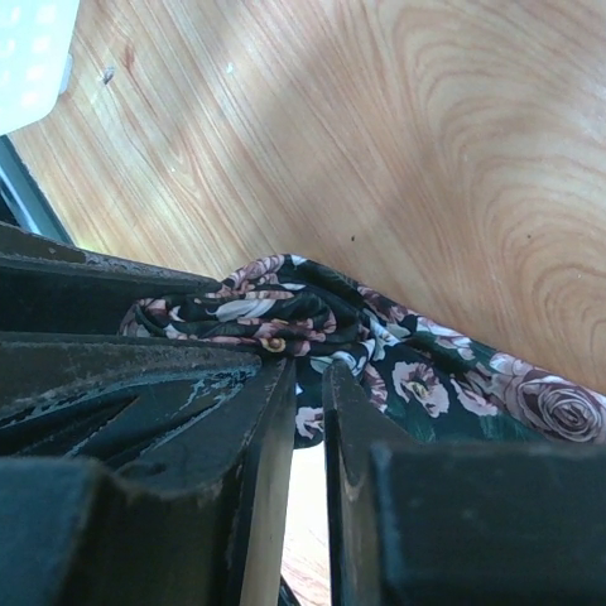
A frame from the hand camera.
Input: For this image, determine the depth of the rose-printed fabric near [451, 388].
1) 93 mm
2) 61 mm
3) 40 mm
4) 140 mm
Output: 4
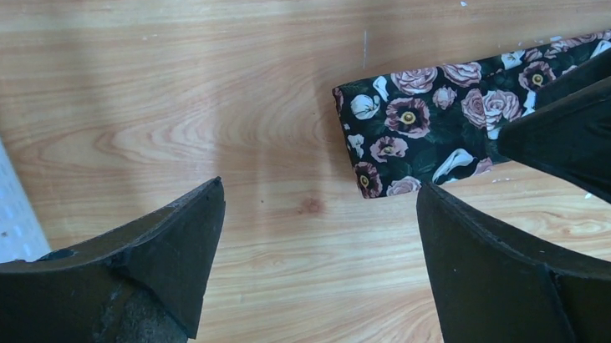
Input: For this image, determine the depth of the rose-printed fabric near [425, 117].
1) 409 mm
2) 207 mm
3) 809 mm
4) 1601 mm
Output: 2
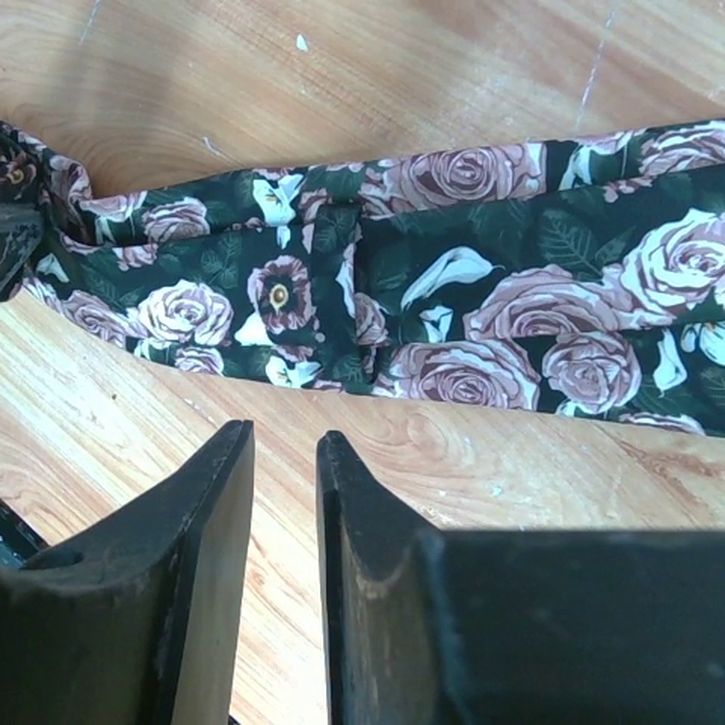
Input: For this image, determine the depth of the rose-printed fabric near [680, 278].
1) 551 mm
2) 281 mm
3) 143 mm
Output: 3
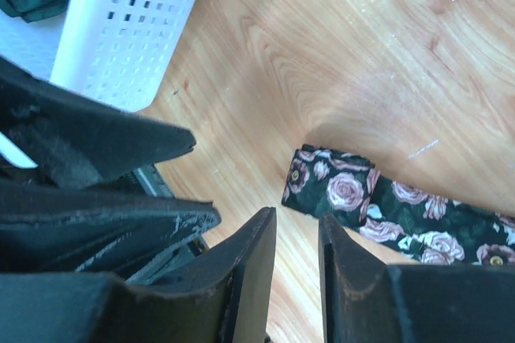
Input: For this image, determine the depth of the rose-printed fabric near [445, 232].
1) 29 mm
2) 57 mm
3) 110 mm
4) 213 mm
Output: 4
